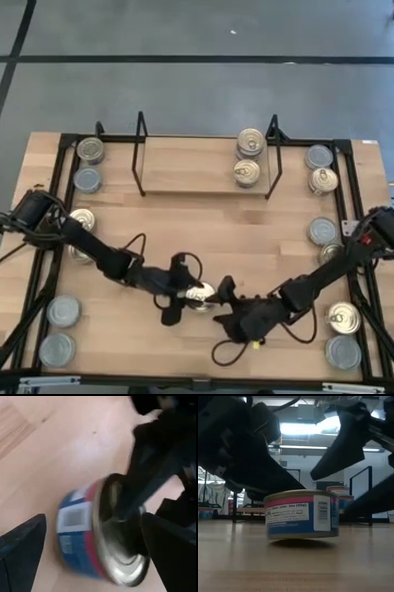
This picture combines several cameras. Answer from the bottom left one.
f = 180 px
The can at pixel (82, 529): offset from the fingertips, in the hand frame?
Left 0.4 cm, down 1.3 cm and forward 1.5 cm
